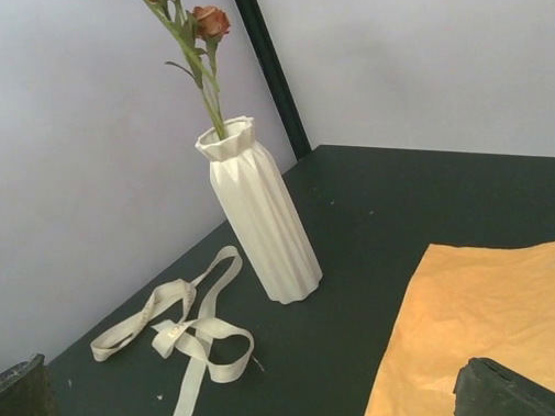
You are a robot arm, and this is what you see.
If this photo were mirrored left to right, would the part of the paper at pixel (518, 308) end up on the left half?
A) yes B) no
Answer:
A
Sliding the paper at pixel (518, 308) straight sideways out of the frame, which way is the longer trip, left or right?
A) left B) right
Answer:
A
